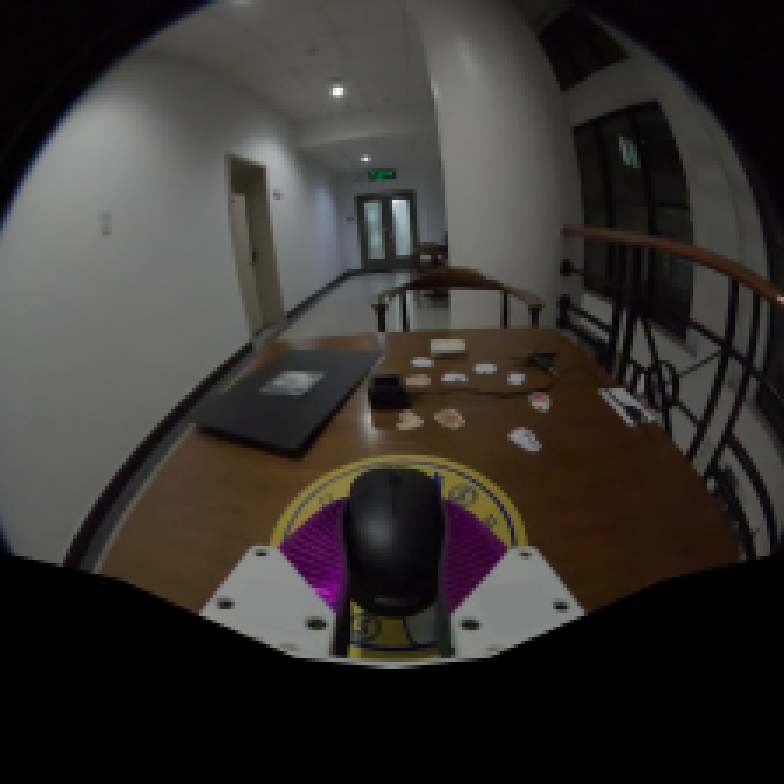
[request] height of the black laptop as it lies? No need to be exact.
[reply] Roughly 17 mm
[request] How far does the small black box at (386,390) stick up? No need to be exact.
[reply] Roughly 30 mm
